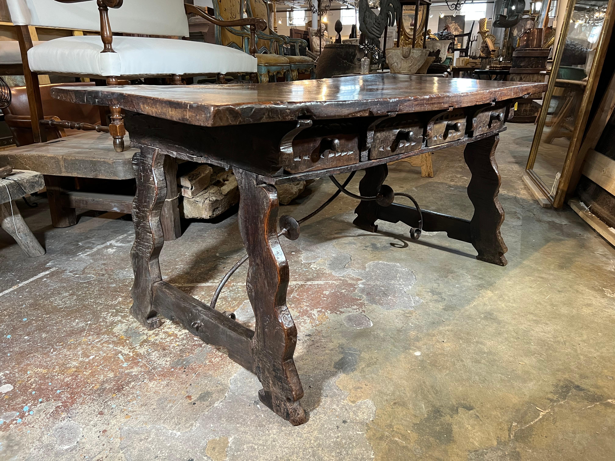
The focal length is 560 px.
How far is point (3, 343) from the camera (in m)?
1.909
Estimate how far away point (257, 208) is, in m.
1.471
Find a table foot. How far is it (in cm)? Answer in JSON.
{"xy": [269, 299], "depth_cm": 152.8}
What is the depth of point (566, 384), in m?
1.740
